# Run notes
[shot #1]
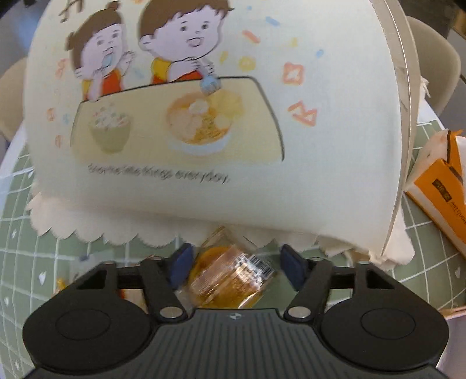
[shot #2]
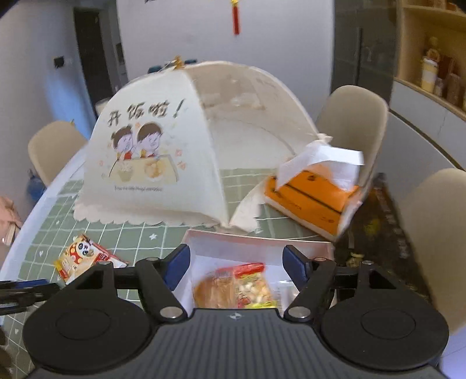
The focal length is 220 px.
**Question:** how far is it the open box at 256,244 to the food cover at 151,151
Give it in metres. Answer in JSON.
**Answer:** {"value_m": 0.252}

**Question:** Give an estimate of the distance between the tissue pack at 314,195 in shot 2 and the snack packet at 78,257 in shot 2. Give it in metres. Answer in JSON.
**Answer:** {"value_m": 0.426}

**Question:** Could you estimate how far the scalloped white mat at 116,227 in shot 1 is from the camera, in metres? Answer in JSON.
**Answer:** {"value_m": 0.178}

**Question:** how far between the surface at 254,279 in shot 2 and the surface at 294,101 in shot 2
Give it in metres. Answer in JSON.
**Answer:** {"value_m": 0.454}

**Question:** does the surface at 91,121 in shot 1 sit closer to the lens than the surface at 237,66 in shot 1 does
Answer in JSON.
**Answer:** {"value": false}

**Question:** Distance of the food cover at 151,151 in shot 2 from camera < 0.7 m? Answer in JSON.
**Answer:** {"value": true}

